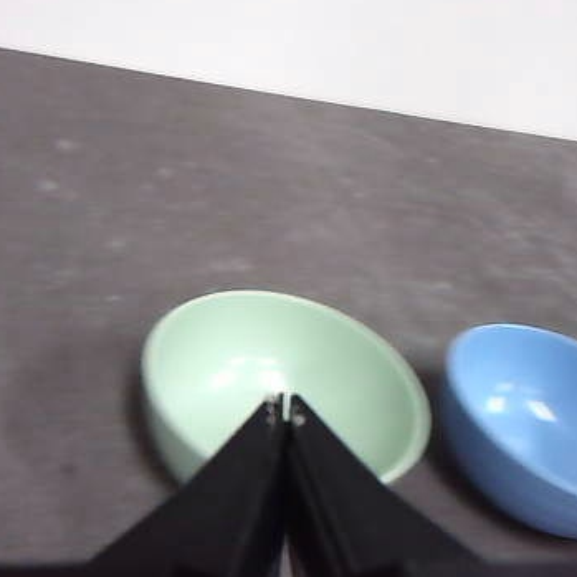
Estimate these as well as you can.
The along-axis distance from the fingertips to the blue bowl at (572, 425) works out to 28.0 cm.
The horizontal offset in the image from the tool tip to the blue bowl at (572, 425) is 17.6 cm right.
